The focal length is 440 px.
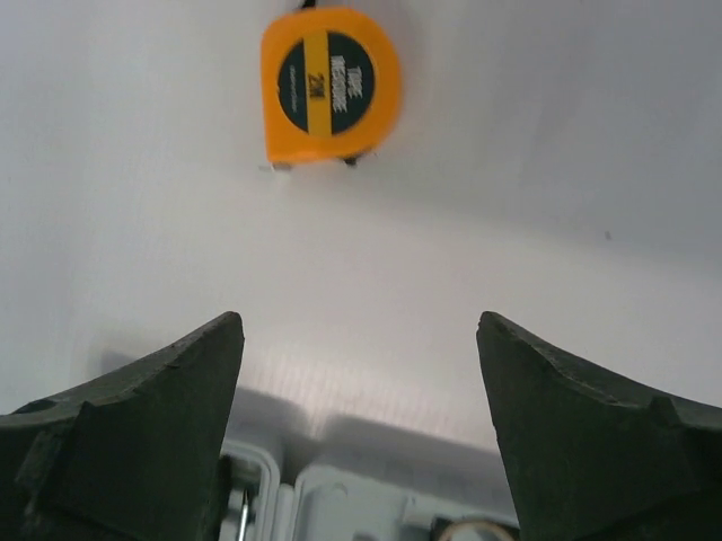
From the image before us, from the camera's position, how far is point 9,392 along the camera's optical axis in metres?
0.263

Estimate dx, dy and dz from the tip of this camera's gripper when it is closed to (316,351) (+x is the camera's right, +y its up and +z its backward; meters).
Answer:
(-0.022, -0.024, -0.073)

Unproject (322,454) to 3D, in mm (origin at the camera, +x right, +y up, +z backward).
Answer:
(-22, -96, -228)

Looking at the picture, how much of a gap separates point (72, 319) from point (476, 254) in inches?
8.76

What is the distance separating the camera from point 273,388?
23.1 centimetres

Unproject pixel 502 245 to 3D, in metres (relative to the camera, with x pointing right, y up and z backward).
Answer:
(0.062, 0.011, -0.197)

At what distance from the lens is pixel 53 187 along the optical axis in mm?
232

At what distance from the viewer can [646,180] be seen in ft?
0.599

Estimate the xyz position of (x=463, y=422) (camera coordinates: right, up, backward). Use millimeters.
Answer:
(49, -75, -216)

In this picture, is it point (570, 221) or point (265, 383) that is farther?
point (265, 383)

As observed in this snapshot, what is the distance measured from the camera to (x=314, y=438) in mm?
230

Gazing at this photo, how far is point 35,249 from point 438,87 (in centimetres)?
23.0

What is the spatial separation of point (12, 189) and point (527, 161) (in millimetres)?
265

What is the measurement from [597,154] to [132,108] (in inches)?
8.55

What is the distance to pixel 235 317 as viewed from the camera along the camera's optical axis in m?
0.140

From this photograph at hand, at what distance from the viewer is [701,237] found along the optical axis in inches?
7.20

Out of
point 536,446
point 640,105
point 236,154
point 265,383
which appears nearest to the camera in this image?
point 536,446

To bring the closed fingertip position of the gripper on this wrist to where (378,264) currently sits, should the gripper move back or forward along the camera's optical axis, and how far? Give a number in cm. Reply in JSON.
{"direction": "forward", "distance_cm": 6.0}

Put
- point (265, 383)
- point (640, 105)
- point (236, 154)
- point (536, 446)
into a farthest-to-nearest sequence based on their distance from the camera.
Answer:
point (265, 383), point (236, 154), point (640, 105), point (536, 446)

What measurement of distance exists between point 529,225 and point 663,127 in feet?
0.212

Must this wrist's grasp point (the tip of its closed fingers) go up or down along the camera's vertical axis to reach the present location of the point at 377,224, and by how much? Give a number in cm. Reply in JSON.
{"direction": "up", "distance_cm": 3.8}

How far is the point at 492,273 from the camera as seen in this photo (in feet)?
0.658

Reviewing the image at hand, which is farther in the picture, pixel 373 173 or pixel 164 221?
pixel 164 221

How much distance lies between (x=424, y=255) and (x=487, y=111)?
0.068m

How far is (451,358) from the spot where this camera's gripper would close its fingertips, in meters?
0.080

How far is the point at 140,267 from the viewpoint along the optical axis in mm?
232

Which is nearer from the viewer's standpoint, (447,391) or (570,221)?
(570,221)
